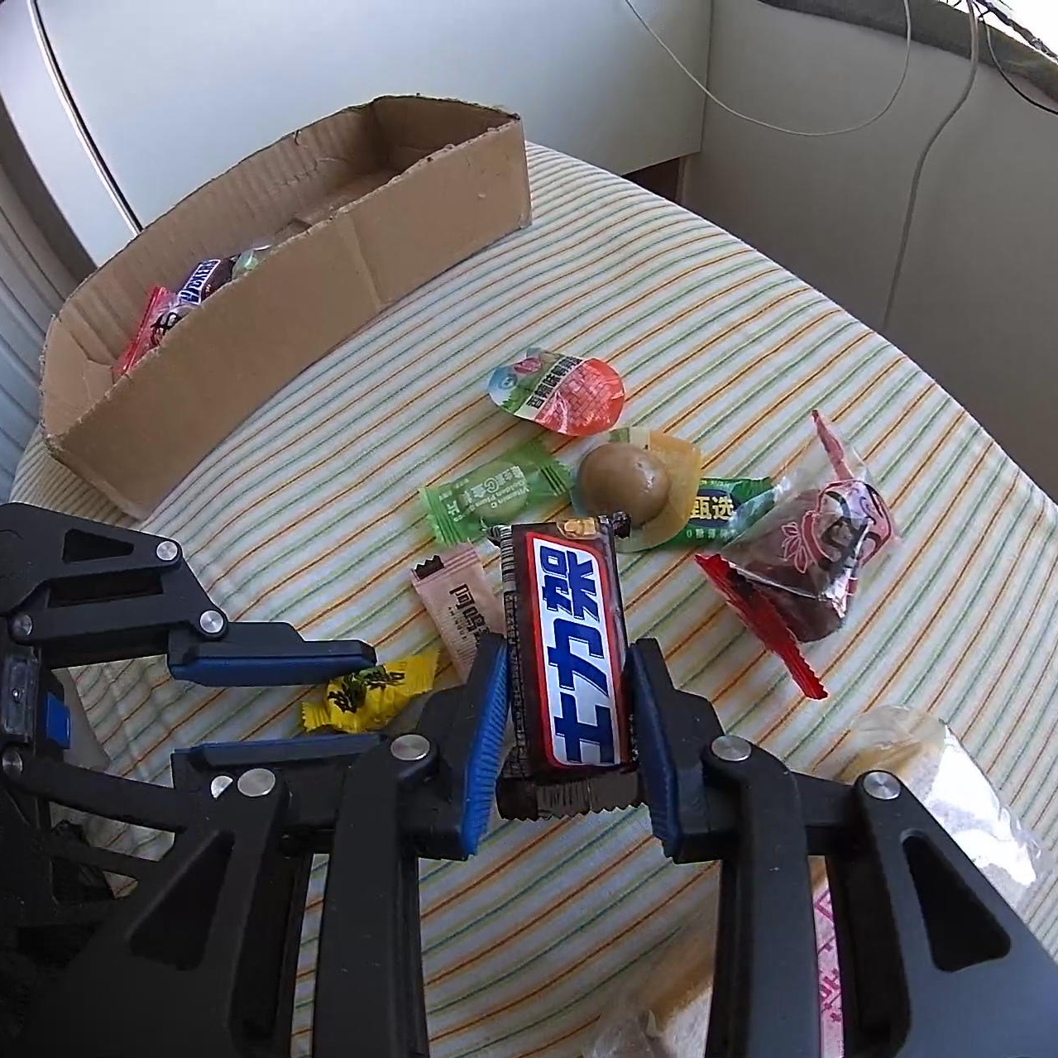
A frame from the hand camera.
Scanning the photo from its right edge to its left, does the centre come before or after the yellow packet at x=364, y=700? before
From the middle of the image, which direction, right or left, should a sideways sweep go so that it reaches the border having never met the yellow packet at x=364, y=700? right
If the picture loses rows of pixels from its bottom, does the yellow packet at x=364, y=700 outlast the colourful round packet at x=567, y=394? no
